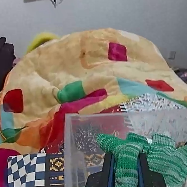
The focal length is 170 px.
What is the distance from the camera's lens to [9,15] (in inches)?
48.78

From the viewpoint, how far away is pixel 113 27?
148.7cm

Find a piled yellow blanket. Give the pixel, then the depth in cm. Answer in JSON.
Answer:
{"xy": [98, 68], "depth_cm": 63.1}

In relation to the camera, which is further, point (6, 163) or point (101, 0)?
point (101, 0)

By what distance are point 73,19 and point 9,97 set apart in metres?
1.047

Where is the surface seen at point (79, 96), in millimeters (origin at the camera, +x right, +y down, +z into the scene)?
(-43, 7, 545)

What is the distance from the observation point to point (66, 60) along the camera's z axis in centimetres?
67.6

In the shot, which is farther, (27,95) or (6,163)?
(27,95)

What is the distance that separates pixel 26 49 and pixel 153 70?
1156 mm

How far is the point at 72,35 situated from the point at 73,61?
0.497ft

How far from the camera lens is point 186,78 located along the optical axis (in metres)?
1.348

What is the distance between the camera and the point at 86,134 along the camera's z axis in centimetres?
20.5

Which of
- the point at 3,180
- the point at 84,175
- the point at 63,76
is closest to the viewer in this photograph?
the point at 84,175

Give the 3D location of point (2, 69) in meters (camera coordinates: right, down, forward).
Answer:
(-0.405, -0.116, 0.694)

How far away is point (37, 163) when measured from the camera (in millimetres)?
228

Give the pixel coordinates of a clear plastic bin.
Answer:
[81, 130]

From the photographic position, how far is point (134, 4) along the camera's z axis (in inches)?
55.30

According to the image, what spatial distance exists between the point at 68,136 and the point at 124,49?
633 millimetres

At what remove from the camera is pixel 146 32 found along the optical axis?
1.562m
